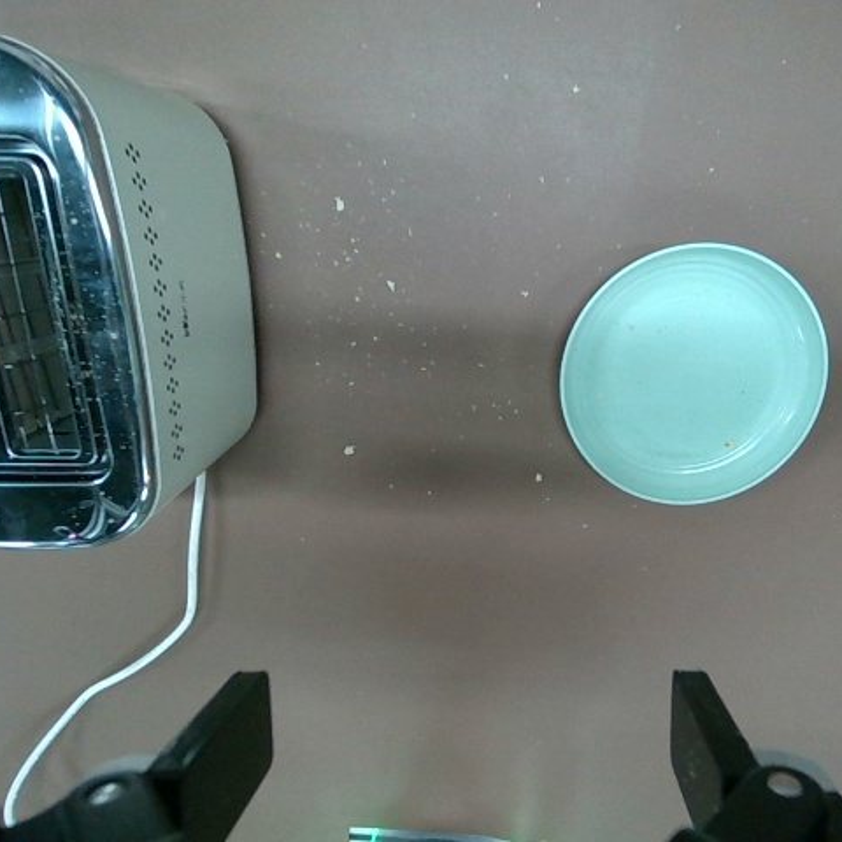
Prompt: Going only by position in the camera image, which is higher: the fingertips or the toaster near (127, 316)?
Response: the toaster near (127, 316)

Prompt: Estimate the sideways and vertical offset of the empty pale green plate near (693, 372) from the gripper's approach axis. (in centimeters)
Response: 14.5 centimeters right, 7.3 centimeters up

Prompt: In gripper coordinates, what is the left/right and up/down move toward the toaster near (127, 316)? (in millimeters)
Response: 178 millimeters left, 102 millimeters up

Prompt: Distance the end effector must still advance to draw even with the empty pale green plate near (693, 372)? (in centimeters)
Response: 36.4 centimeters

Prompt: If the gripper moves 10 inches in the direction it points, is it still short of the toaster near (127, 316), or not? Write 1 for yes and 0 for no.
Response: 0

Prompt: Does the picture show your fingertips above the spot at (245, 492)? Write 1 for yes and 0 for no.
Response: 0

